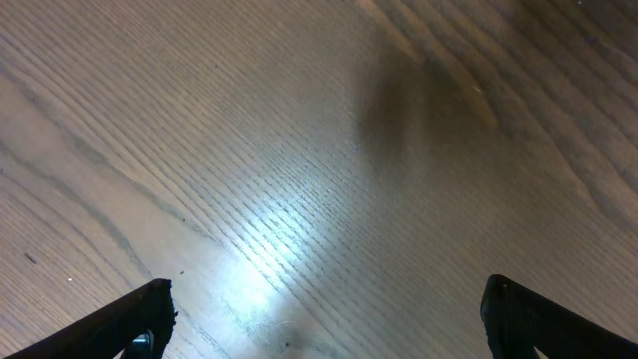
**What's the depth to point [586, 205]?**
Approximately 0.193 meters.

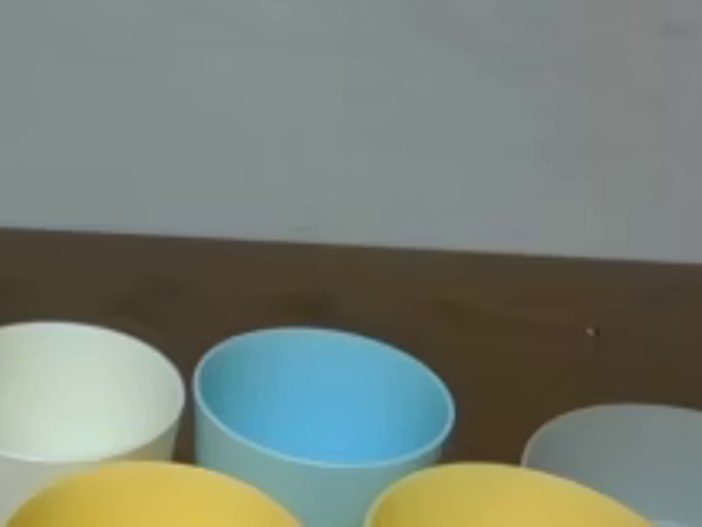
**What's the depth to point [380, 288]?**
Approximately 0.587 meters.

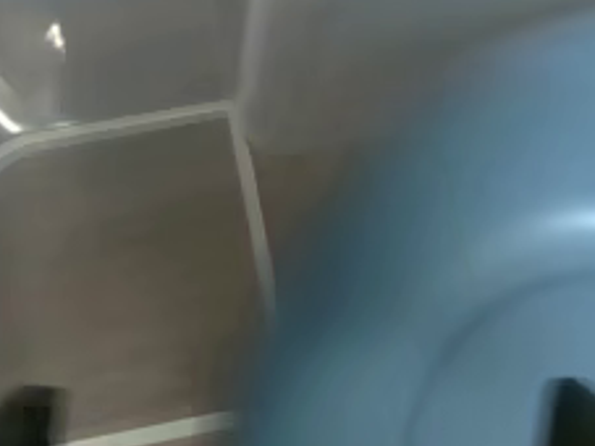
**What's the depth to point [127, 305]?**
Approximately 0.201 meters.

